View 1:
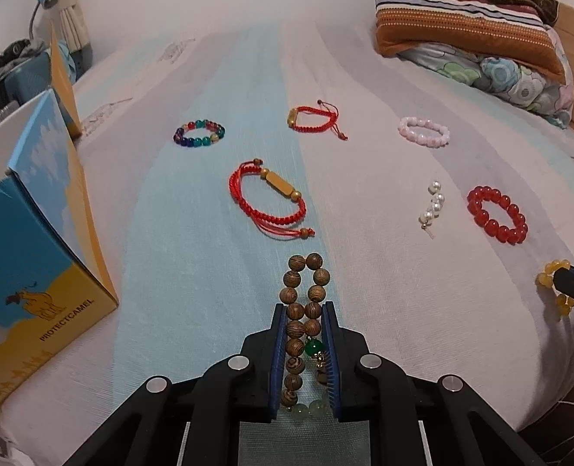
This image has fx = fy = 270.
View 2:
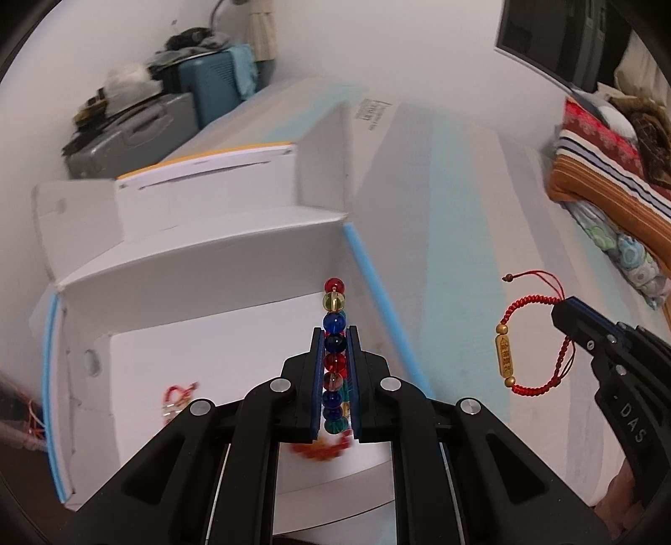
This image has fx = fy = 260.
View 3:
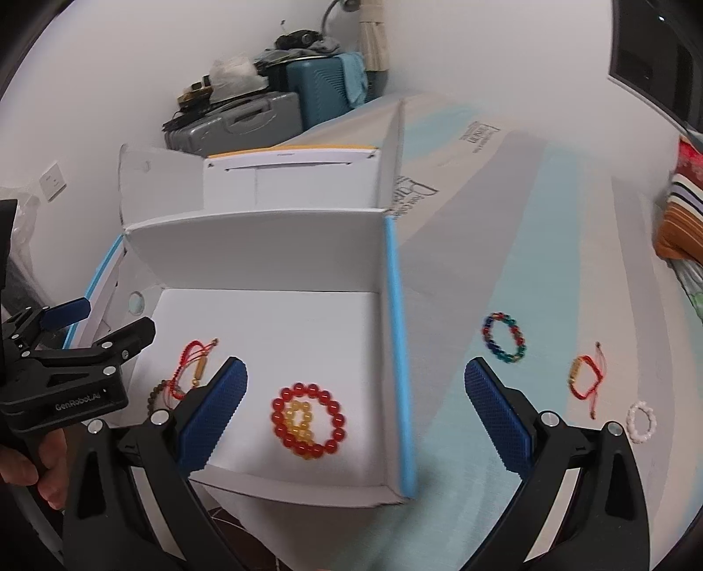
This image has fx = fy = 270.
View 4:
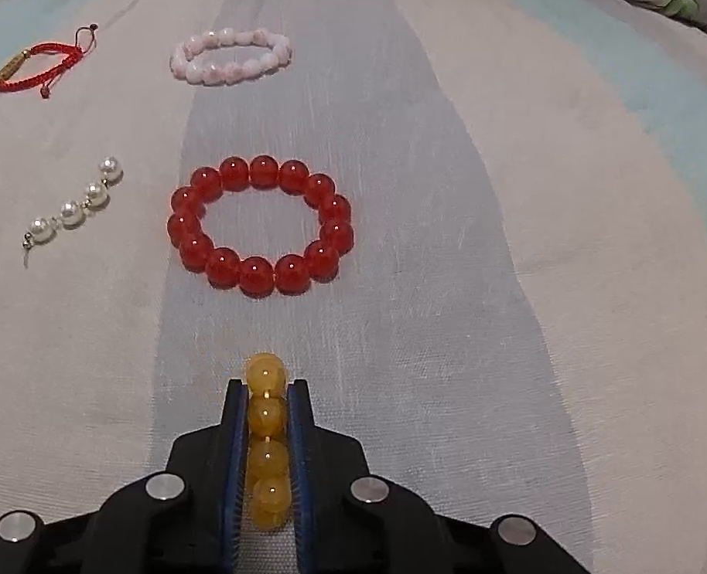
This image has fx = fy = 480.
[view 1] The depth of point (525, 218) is 20.1 cm.
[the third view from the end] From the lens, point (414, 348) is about 29.6 cm away.
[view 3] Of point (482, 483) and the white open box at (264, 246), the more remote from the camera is the white open box at (264, 246).
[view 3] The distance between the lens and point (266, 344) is 28.7 cm.
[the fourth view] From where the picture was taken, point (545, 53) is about 33.2 cm away.
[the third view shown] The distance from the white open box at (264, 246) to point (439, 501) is 31.1 cm.
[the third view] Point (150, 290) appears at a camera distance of 30.7 cm.
